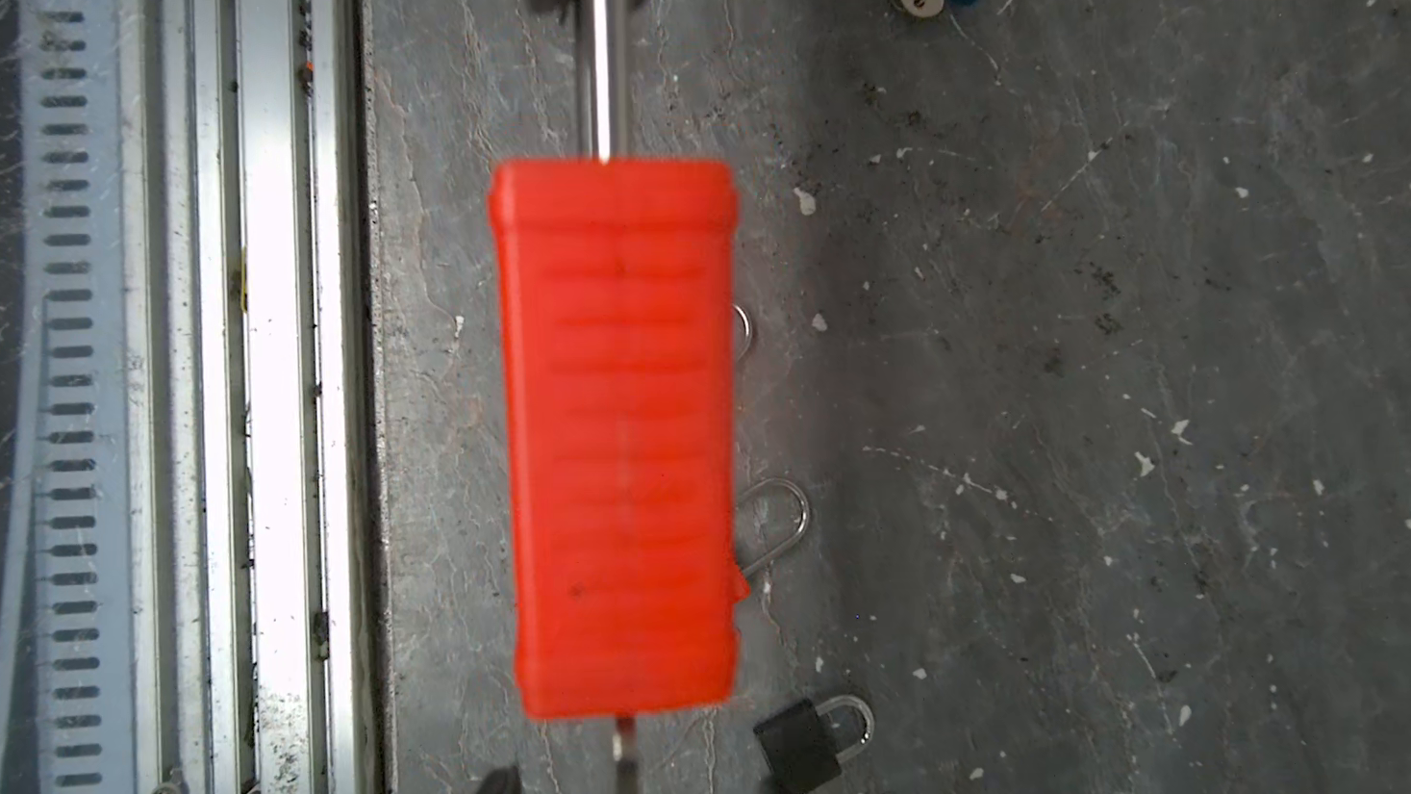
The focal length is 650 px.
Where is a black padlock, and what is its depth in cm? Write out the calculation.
Pixel: (794, 736)
Opposite edges: (767, 764), (872, 712)
Apparent span = √((872 - 767)² + (764 - 712)²) = 117 px
Physical span ≈ 5.4 cm
Depth = focal length × physical span / apparent span = 650 × 5.4 / 117 = 30.0 cm
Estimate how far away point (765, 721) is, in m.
0.287
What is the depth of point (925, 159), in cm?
30.2
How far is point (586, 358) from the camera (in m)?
0.078
